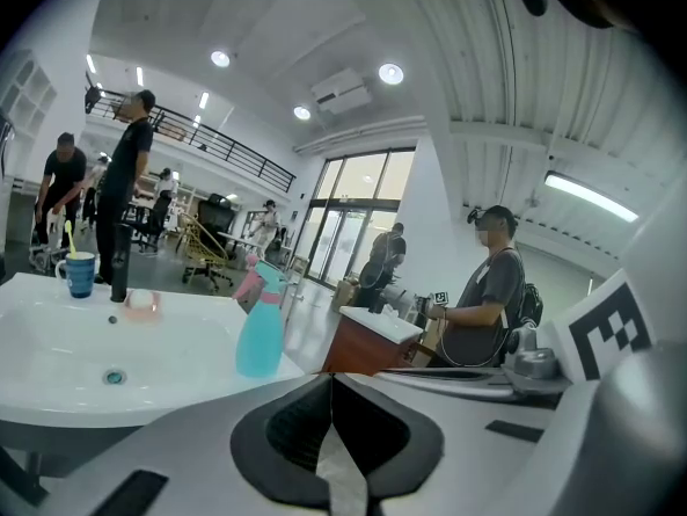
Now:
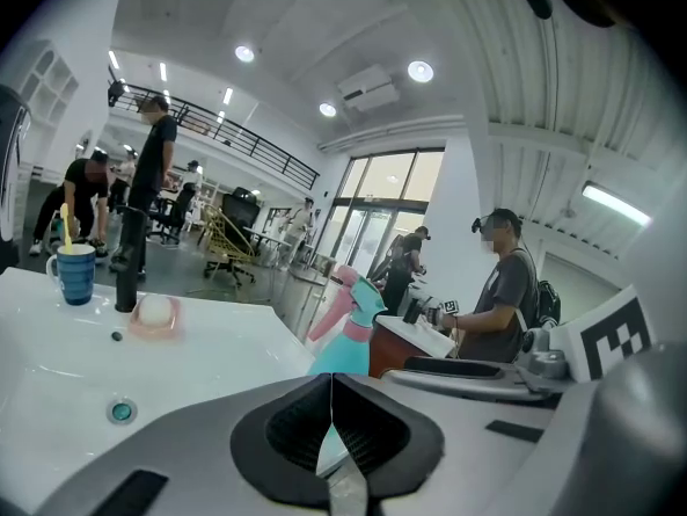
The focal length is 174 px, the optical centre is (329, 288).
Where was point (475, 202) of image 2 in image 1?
[443, 198]
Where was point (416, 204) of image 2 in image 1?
[389, 203]
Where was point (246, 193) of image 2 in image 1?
[220, 198]
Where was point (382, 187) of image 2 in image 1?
[357, 187]
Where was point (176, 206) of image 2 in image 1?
[153, 214]
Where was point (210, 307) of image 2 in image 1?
[184, 298]
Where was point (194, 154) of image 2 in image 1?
[169, 160]
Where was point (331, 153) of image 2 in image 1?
[307, 155]
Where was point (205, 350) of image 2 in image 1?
[178, 325]
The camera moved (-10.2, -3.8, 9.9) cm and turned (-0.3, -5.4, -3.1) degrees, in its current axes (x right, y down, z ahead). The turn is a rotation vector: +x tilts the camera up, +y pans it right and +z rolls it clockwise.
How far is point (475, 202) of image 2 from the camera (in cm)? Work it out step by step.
Same point in image 1: (443, 198)
Lens distortion: too large to triangulate
Estimated depth: about 248.5 cm
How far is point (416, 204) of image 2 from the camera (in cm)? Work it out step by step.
Same point in image 1: (389, 203)
Lens distortion: too large to triangulate
Estimated depth: about 360.7 cm
